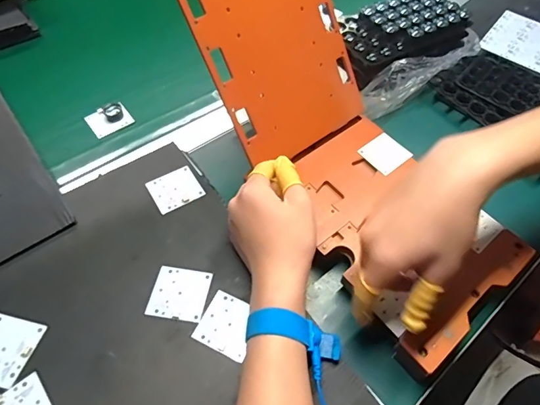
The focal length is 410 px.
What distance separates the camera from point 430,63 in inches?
19.25

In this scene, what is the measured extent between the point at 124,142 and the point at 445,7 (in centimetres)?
46.2

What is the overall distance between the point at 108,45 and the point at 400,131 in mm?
433

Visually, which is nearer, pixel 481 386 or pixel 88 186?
pixel 88 186

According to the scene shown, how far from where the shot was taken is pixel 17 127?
0.448m

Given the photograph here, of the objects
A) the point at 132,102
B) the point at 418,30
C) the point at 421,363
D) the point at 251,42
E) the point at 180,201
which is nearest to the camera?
the point at 421,363

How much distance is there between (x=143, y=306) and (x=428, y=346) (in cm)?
24.1

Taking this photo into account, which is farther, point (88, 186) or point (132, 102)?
point (132, 102)

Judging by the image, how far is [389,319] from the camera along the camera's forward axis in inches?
13.70

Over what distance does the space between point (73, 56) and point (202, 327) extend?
1.450ft

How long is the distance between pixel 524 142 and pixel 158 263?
12.53 inches

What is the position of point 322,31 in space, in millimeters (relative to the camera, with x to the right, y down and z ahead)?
(56, -182, 413)

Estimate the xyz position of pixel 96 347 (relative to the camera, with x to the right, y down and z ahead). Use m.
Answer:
(-0.136, 0.113, 0.344)

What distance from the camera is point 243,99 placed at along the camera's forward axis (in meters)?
0.387

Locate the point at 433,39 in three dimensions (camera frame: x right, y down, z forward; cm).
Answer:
(21.8, -21.8, 50.9)

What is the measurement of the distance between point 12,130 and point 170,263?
0.763 ft

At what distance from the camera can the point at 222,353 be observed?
13.52 inches

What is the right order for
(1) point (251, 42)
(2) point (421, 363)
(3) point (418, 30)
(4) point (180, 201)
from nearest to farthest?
(2) point (421, 363)
(1) point (251, 42)
(4) point (180, 201)
(3) point (418, 30)

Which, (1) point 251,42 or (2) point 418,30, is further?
(2) point 418,30

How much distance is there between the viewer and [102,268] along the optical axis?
0.378 meters

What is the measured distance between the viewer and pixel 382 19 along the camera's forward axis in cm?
50.5

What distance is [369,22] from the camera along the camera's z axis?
50.8cm

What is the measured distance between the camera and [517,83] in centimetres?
51.5
